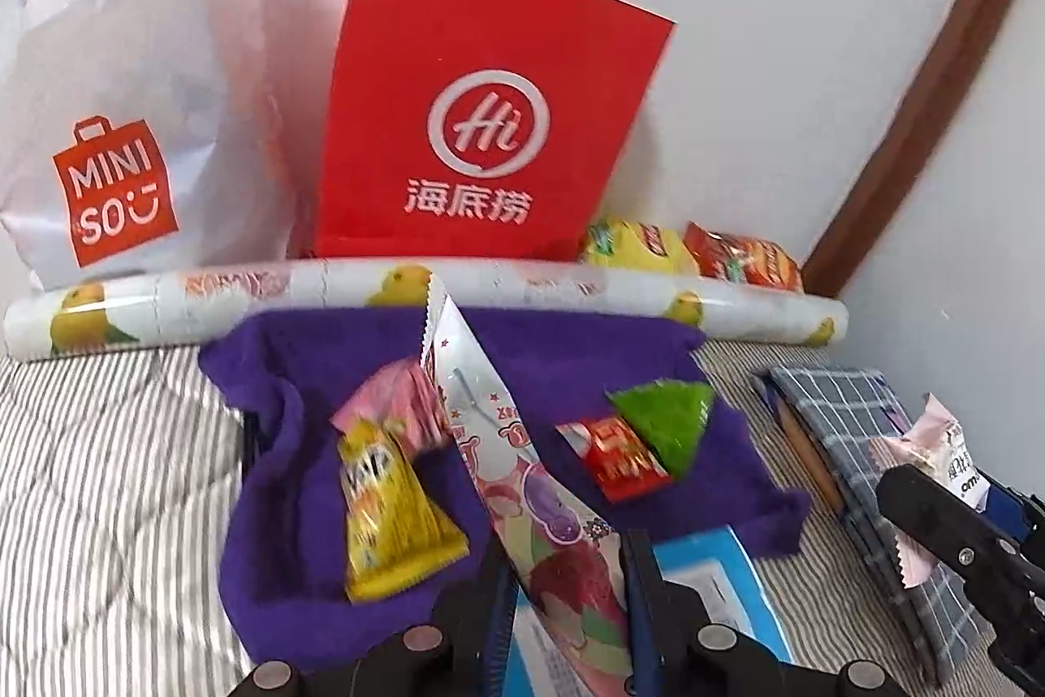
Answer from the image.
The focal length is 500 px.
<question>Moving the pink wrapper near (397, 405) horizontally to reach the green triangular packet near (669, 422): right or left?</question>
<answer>right</answer>
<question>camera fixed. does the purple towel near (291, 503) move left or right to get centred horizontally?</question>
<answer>right</answer>
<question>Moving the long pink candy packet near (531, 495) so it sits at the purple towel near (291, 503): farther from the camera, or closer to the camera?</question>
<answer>farther</answer>
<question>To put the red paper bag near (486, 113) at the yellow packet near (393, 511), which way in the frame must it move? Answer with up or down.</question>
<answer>down</answer>
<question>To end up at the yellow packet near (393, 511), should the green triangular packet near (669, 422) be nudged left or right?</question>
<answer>left</answer>
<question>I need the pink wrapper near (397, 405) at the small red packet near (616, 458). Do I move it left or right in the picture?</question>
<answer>right</answer>
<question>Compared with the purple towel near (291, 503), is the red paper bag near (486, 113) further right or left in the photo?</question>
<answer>right</answer>
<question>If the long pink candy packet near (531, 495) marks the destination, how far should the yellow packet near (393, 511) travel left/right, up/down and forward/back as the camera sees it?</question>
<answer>right 2.8 inches / up 1.0 inches / back 4.1 inches</answer>
